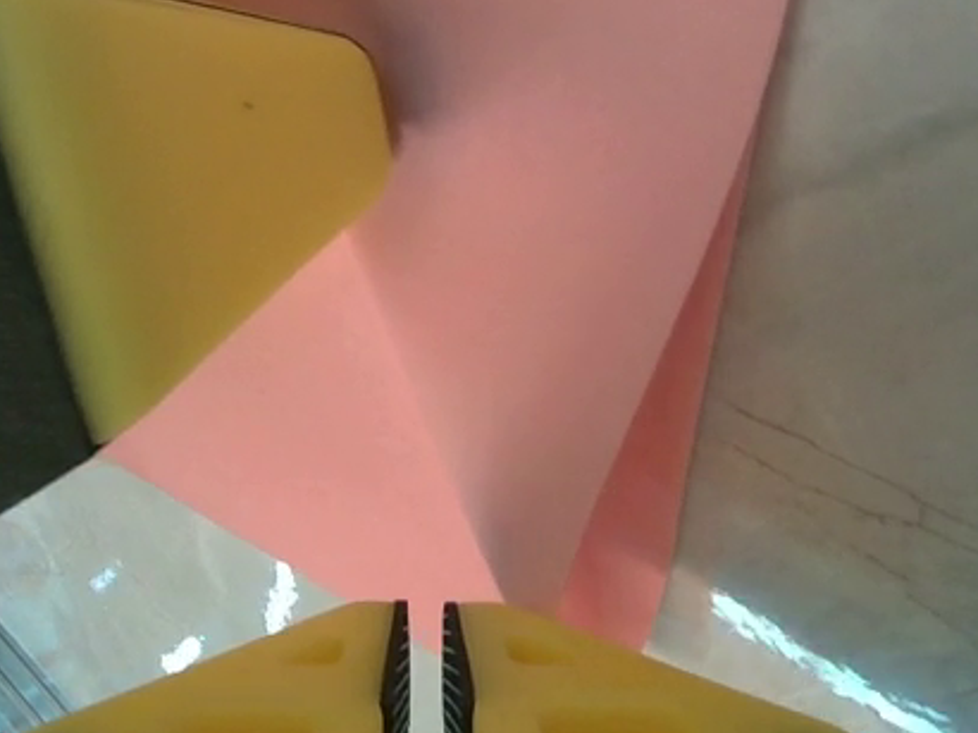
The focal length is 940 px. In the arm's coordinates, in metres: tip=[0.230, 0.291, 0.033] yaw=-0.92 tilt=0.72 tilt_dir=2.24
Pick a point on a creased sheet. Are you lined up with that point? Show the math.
Creased sheet: at (568, 196)
Going straight down, the gripper lands at: (553, 532)
Offset right in the image ≈ -0.001 m
Offset up in the image ≈ 0.041 m
Image right, in the arm's axes = (cos(yaw), sin(yaw)) = (cos(-0.92), sin(-0.92)) = (0.606, -0.796)
Image up, in the arm's axes = (-sin(yaw), cos(yaw)) = (0.796, 0.606)
Move = offset right * image right + offset up * image up = -0.001 * (0.606, -0.796) + 0.041 * (0.796, 0.606) = (0.032, 0.026) m
Goal = tip + move = (0.230, 0.291) + (0.032, 0.026) = (0.262, 0.317) m
Distance to move = sqrt(0.032^2 + 0.026^2) = 0.041 m
Lined up (within 0.02 m)? 0.041 >= 0.02, so no
